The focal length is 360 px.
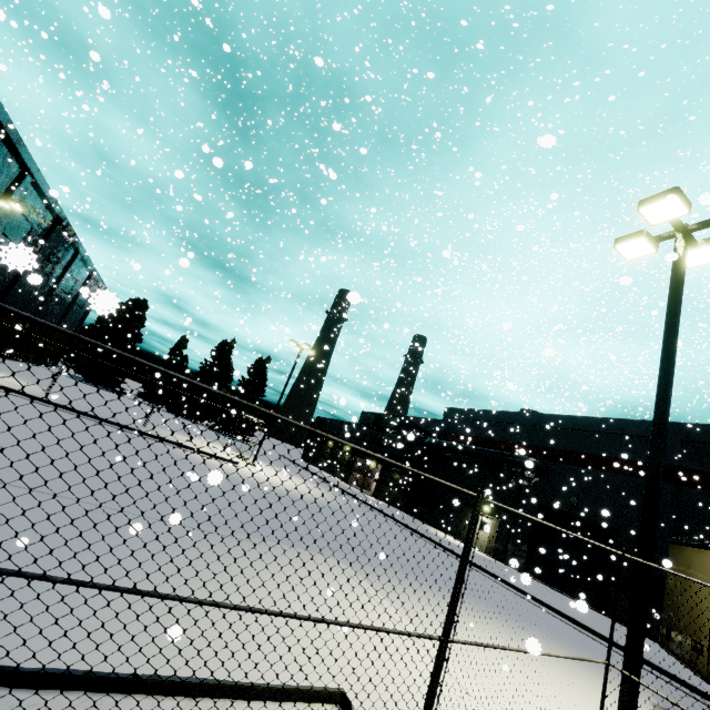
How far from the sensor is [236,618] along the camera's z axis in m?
5.32

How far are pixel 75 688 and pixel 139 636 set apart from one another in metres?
0.80

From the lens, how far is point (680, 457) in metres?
19.2

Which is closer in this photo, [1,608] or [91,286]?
[1,608]

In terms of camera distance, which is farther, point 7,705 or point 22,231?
point 22,231

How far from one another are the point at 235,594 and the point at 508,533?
2472cm

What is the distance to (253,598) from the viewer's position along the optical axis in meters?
6.14

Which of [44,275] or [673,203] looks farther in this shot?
[44,275]

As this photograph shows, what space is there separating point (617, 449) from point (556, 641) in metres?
14.9

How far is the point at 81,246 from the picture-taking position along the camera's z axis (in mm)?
45312

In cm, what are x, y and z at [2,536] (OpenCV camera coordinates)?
(-512, 264, 516)

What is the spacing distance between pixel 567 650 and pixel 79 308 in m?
73.7

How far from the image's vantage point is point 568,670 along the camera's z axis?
927cm

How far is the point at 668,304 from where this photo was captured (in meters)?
7.32

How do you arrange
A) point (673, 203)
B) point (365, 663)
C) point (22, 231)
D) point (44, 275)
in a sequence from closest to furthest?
1. point (365, 663)
2. point (673, 203)
3. point (22, 231)
4. point (44, 275)

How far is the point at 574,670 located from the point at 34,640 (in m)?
12.1

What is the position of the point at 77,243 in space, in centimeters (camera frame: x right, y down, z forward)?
(-3413, -1369, 4359)

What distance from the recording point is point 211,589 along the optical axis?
5887mm

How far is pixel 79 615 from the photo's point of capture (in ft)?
13.7

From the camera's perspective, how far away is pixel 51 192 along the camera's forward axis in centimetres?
815

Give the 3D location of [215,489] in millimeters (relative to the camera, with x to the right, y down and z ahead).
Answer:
(-5717, 5535, 14578)

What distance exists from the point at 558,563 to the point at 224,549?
75.6 ft

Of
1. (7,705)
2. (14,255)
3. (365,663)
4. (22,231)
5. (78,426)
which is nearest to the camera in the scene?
(14,255)
